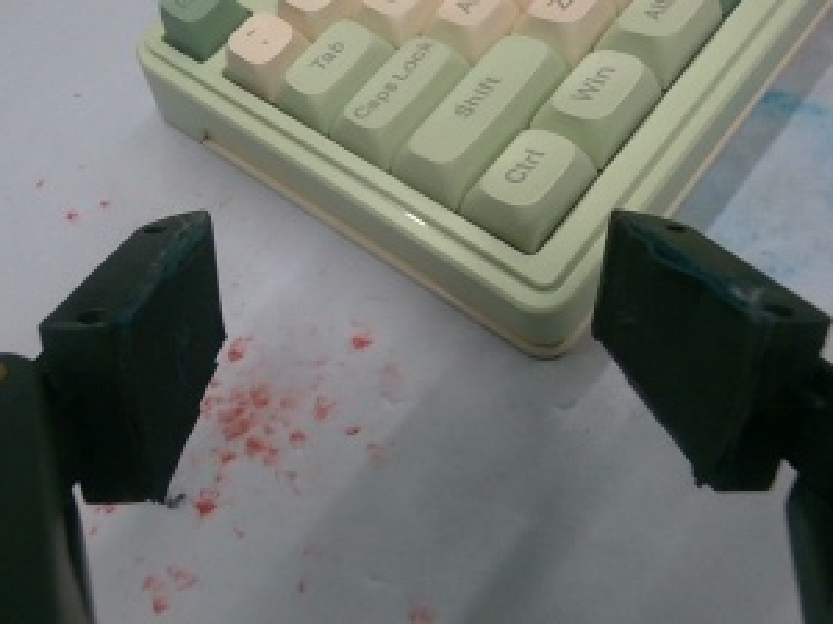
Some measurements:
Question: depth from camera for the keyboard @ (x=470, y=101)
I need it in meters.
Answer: 0.126 m

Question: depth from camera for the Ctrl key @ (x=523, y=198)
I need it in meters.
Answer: 0.113 m

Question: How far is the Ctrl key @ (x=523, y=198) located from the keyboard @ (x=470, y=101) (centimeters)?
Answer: 2.7 cm

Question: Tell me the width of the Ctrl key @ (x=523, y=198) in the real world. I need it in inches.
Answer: 0.9 in

